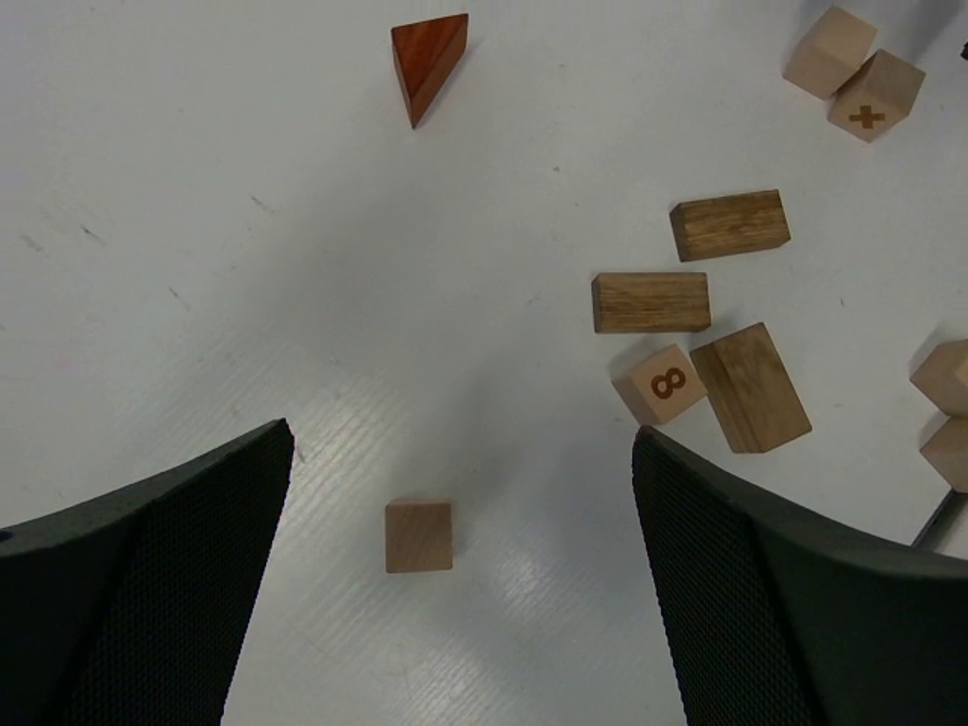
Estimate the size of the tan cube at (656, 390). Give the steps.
Physical span ≈ 3.8 cm
Edges: (629, 409), (692, 367)
Span in pixels = √((692 - 629)² + (409 - 367)²) = 76 px
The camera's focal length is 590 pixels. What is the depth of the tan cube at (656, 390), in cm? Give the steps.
Depth = focal length × physical span / span in pixels = 590 × 3.8 / 76 = 29.5 cm
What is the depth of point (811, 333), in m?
0.329
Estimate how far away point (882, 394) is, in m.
0.328
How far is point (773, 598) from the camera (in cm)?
7.7
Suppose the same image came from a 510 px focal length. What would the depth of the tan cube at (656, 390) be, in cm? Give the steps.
Depth = focal length × physical span / span in pixels = 510 × 3.8 / 76 = 25.5 cm
